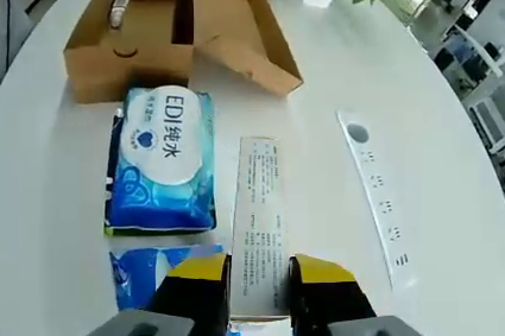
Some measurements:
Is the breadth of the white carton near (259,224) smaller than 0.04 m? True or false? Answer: True
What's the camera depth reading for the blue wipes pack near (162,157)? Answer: 0.197 m
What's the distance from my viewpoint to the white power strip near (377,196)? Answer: 0.332 m
